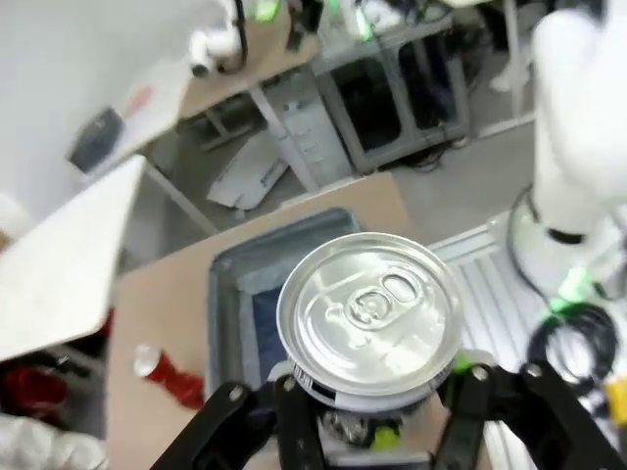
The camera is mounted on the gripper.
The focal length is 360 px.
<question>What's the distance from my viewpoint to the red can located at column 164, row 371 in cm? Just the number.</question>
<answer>39.7</answer>
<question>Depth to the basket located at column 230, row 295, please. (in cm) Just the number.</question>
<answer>51.7</answer>
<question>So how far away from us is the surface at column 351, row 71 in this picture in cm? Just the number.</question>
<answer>162.3</answer>
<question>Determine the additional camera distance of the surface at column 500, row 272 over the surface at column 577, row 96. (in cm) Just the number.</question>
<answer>32.8</answer>
